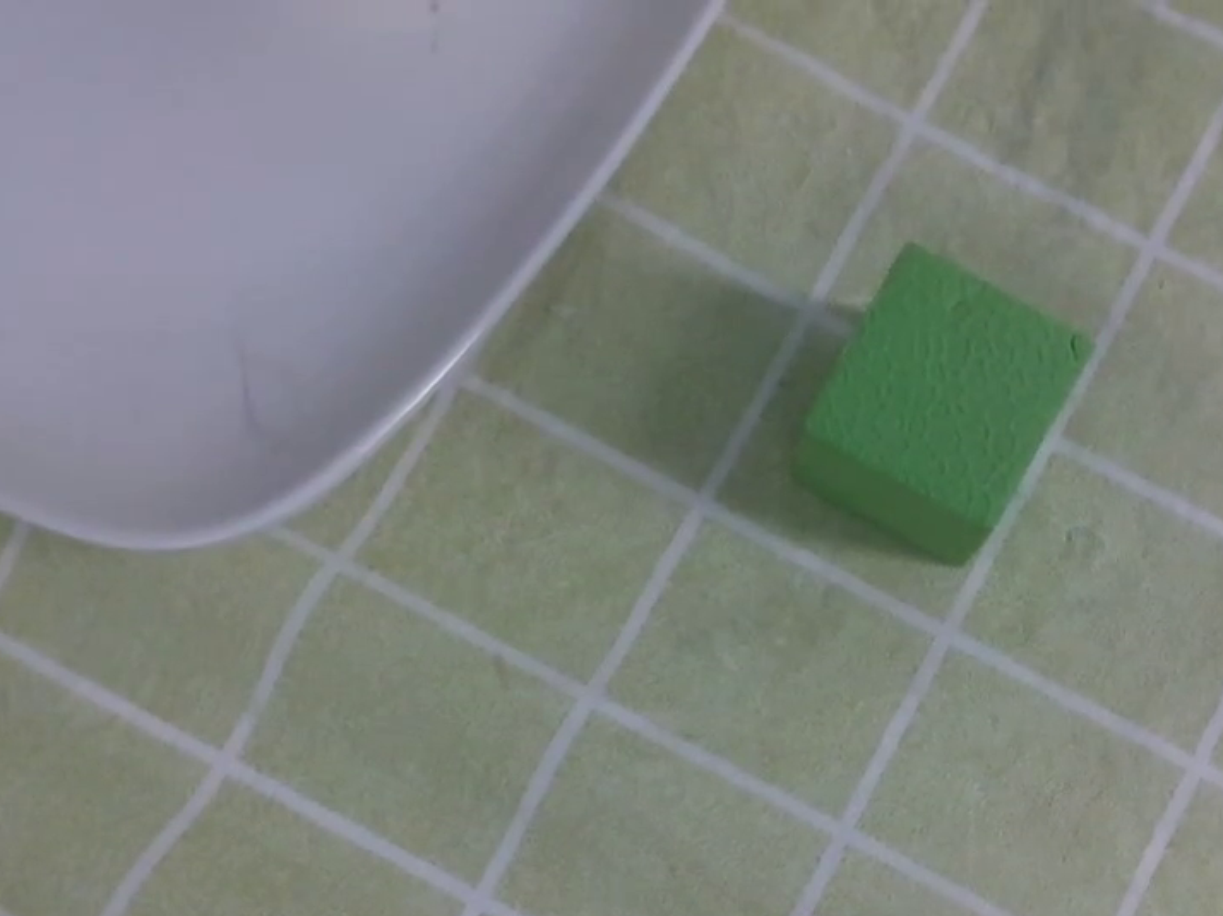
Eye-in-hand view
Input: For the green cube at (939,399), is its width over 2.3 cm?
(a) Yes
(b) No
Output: (a) Yes
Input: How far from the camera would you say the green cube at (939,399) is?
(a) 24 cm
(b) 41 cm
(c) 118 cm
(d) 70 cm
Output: (a) 24 cm
